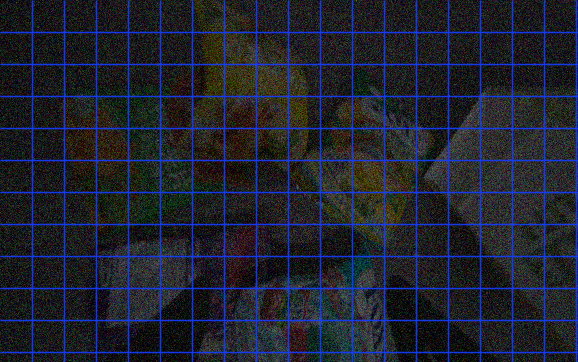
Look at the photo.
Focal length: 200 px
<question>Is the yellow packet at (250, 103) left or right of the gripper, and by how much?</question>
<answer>Estimate: 3.7 cm to the left.</answer>
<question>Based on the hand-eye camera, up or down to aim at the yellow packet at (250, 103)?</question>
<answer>Up in the wrist-cam view.</answer>
